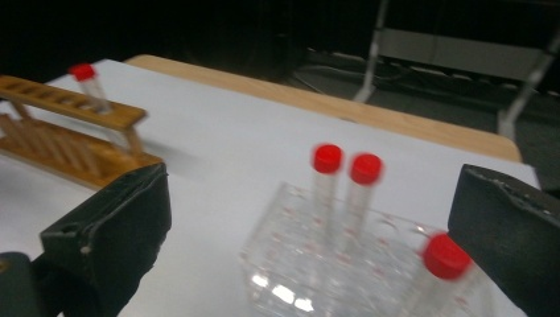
> I'd like the distance from the camera to the spot at pixel (x=116, y=274). (Unit: m)
0.06
> Between the spot at pixel (x=139, y=147) and the spot at pixel (x=515, y=57), how far is it? (Unit: m)
1.72
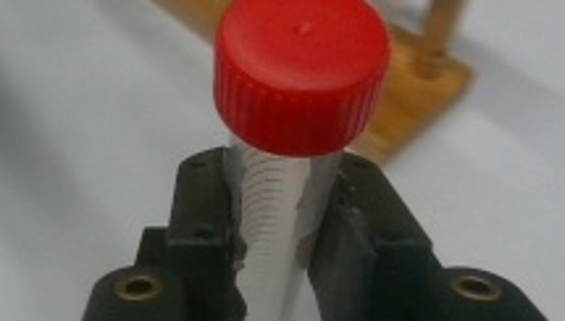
> I'd like the distance from the camera to the spot at pixel (x=51, y=288). (Unit: m)
0.21
> Between the spot at pixel (x=1, y=298) and the spot at pixel (x=361, y=35), how far is it? (Unit: m)
0.19
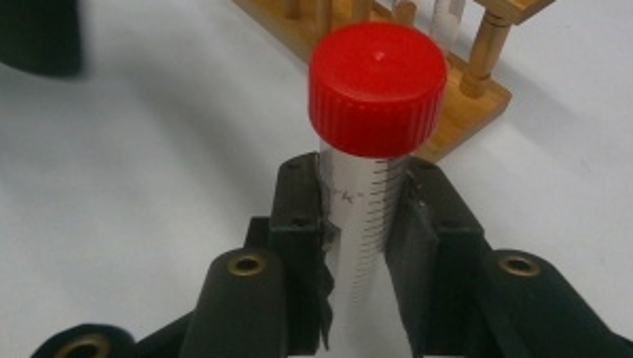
> I'd like the distance from the camera to the spot at pixel (x=564, y=267). (Unit: m)
0.22
> Between the spot at pixel (x=564, y=267) and the spot at pixel (x=1, y=314), how far is it? (Unit: m)
0.25
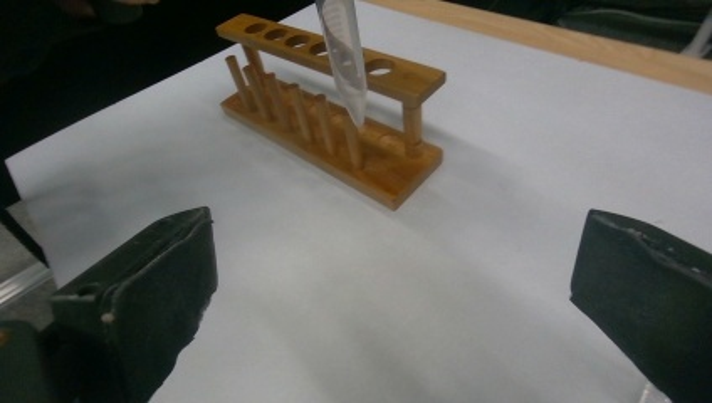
> I'd like the distance from the camera to the spot at pixel (x=506, y=26). (Unit: m)
0.49
> Between the spot at pixel (x=494, y=336) and the spot at pixel (x=506, y=26), how far is it? (Unit: m)
0.44
